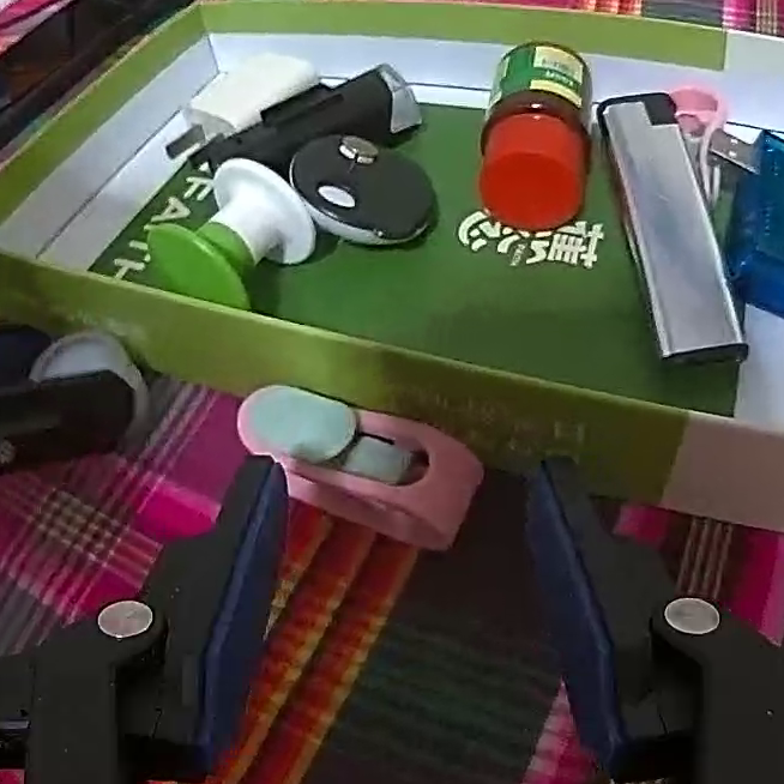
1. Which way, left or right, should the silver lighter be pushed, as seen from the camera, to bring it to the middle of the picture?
Left
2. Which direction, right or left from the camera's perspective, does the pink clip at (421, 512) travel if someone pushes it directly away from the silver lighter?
Left
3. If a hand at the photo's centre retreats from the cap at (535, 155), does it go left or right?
Left
